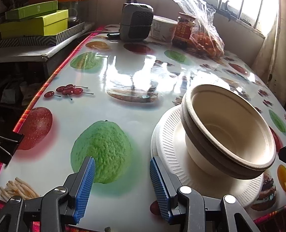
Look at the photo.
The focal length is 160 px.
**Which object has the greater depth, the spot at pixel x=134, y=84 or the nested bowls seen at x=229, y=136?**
That would be the spot at pixel x=134, y=84.

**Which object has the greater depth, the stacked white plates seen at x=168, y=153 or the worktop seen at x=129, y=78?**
That would be the worktop.

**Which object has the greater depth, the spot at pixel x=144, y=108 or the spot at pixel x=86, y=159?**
That would be the spot at pixel x=144, y=108.

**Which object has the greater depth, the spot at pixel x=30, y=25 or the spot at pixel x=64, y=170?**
That would be the spot at pixel x=30, y=25.

